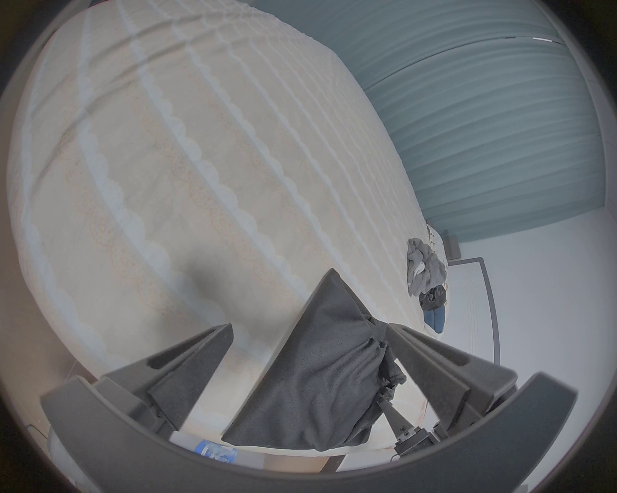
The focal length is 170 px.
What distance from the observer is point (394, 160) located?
0.77 metres

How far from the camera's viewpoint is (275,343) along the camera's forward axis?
14.4 cm

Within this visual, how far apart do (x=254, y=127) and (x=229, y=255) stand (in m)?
0.16

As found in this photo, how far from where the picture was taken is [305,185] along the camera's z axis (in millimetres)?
217

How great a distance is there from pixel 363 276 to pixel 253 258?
20.5cm

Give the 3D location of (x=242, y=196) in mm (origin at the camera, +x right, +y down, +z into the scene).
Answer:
(-63, -49, 150)

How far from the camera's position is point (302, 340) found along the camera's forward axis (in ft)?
0.49

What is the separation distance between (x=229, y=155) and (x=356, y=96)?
2.751 feet

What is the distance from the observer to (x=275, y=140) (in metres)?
0.19

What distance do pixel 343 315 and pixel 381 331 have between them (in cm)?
13.8

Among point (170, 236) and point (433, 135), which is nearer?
point (170, 236)

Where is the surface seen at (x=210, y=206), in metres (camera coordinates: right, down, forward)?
(-0.082, -0.034, 0.127)

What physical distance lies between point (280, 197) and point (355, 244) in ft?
0.51

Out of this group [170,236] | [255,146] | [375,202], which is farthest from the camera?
[375,202]

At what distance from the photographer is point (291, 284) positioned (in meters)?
0.17

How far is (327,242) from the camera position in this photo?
22.8cm

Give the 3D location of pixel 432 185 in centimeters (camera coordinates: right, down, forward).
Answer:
(111.9, -55.8, 123.1)

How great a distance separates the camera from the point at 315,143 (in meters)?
0.26

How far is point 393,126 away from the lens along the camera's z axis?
110.1cm

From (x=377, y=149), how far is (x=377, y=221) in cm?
37.0

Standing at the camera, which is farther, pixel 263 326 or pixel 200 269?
pixel 263 326

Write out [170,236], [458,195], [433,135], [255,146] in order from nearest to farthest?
[170,236] < [255,146] < [433,135] < [458,195]
